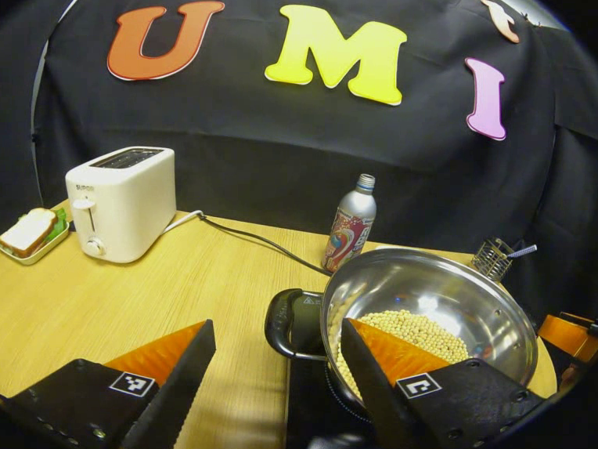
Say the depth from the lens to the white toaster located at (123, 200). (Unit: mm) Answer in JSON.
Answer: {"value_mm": 268}
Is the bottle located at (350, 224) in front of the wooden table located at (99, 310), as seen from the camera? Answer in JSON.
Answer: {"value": false}
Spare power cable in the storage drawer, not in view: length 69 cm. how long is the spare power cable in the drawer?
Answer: The spare power cable is 69 cm long.
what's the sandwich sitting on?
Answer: A small dish
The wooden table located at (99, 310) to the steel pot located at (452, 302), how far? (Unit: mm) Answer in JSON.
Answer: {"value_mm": 444}
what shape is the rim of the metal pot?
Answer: Round
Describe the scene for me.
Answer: A light wooden table holds a white toaster, a sandwich on a small dish, a metal bottle and a steel pot with pale round beans in it. Black fabric hangs behind the table with colourful cutout letters on it. Two gripper fingers with orange parts and printed markers reach in from the bottom.
